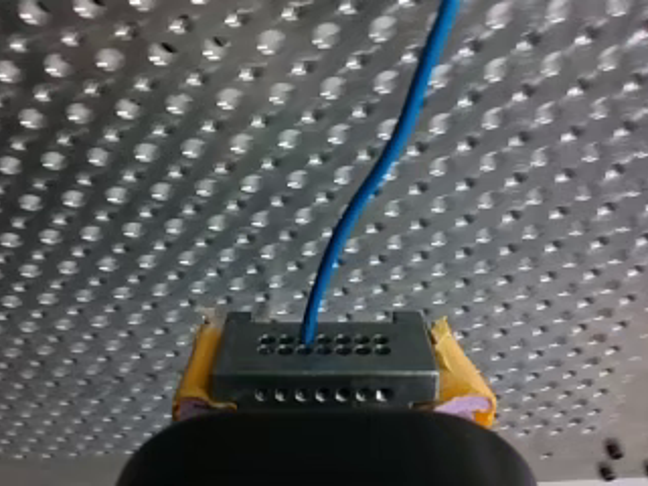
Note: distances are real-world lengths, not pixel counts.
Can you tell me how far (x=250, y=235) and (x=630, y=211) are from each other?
16.9cm

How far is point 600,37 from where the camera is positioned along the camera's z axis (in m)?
0.218

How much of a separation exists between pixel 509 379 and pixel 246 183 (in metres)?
0.197

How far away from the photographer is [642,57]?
8.78 inches

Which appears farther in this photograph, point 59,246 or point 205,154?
point 59,246

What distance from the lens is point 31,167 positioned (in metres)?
0.259

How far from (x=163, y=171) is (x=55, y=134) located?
44 mm

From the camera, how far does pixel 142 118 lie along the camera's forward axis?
0.242 meters

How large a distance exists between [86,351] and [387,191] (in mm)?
198

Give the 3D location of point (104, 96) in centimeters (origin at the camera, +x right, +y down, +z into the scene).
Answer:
(-8.5, -5.7, 23.6)

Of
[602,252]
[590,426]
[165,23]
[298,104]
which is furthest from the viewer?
[590,426]

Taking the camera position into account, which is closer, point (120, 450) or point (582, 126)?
point (582, 126)

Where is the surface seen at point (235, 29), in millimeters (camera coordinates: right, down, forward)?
(-31, -76, 218)

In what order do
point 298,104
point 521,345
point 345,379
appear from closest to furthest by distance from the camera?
point 345,379
point 298,104
point 521,345

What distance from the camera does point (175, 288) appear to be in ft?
1.005

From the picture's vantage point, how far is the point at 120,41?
22.2cm

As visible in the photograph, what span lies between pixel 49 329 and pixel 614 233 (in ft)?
0.947

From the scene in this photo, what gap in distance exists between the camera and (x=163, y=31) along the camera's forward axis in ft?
0.718

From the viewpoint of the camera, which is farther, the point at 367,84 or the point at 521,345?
the point at 521,345

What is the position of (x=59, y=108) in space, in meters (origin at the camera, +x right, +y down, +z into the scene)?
(-0.104, -0.053, 0.240)

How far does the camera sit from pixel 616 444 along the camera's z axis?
396 millimetres

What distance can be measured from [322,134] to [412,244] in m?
0.071

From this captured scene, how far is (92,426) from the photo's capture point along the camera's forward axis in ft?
1.293
